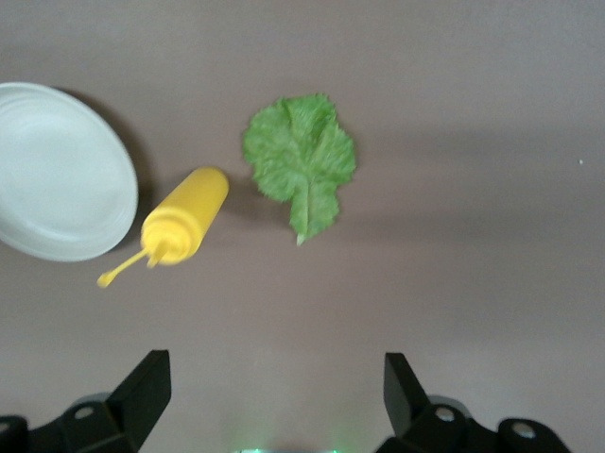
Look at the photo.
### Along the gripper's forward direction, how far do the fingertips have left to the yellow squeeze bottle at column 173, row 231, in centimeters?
~12.2 cm

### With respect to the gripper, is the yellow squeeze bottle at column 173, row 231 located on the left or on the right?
left

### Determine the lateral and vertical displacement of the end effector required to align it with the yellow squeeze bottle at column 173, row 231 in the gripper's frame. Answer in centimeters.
8.9 cm left; 4.3 cm up

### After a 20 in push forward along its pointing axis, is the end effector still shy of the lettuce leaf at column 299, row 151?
no

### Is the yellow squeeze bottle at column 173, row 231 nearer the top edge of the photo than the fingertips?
yes

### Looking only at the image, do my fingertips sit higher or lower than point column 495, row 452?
higher

